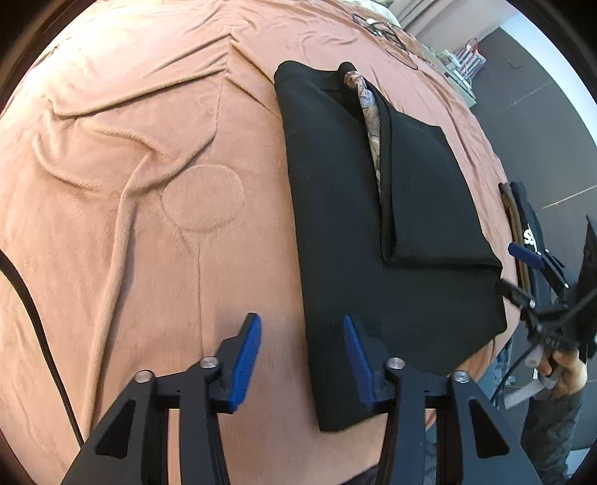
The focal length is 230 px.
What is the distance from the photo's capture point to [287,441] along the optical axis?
119 millimetres

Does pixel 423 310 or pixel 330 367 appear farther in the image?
pixel 423 310

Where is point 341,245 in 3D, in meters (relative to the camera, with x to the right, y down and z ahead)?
(0.027, -0.007, 0.142)

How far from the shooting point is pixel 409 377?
66mm

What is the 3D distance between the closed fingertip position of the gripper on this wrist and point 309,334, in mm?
12

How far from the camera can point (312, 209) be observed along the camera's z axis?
142 millimetres

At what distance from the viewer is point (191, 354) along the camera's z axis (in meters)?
0.11

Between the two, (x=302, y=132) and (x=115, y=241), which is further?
(x=302, y=132)

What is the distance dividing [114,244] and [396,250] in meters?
0.18

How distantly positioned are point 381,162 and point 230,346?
0.16 metres

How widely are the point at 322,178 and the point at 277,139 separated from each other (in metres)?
0.06

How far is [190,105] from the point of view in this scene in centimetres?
14.7

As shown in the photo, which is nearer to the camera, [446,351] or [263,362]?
[263,362]

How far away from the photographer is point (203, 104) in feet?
0.50

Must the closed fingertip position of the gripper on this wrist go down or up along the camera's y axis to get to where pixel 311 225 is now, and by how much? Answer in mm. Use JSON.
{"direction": "up", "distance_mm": 55}

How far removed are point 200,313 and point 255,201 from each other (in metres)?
0.08

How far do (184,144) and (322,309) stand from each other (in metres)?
0.15

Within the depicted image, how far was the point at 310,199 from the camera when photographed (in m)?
0.14

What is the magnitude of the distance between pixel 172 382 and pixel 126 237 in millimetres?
93

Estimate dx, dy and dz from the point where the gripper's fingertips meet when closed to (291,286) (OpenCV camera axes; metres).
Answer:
(-0.005, -0.016, 0.017)

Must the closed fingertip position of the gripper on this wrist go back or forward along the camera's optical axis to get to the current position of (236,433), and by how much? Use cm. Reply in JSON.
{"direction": "back", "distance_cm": 2.2}

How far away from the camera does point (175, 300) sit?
4.62 inches

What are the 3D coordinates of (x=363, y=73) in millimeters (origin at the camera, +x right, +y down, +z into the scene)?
(102, -295, 270)

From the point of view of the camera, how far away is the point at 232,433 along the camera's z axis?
10.8 centimetres

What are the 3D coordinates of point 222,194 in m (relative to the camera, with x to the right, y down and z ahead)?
(-0.051, -0.042, 0.143)
